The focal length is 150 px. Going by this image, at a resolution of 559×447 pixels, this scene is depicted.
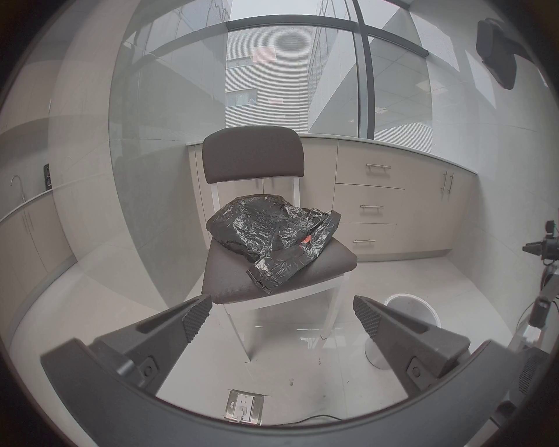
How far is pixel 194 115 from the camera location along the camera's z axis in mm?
696

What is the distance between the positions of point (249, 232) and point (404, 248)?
3.579 ft

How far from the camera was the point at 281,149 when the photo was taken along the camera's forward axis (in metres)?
0.543

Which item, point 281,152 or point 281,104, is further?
point 281,104

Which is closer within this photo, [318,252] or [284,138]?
[318,252]

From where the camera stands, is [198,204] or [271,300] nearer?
[271,300]

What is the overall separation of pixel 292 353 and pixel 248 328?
0.735 feet

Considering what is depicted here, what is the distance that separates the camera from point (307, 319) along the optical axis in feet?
2.107

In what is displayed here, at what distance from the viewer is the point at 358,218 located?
2.673ft

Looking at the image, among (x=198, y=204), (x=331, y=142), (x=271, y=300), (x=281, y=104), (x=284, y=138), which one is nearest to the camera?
(x=271, y=300)

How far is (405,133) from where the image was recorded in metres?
0.984

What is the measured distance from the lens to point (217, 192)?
56.0cm

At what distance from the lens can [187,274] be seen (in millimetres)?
759

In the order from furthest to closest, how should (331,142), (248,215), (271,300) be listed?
1. (331,142)
2. (248,215)
3. (271,300)

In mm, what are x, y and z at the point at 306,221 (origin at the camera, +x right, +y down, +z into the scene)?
(82, -9, 470)

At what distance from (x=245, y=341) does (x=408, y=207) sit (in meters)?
1.139

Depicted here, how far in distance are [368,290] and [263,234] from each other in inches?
30.64

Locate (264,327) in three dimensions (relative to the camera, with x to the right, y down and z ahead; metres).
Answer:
(-0.069, 0.472, 0.606)

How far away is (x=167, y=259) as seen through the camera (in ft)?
1.968

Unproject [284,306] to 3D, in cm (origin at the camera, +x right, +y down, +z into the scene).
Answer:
(2.1, 42.4, 72.0)

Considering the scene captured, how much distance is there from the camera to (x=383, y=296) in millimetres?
708

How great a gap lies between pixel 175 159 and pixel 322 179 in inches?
29.59

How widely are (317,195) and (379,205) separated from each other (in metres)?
0.380
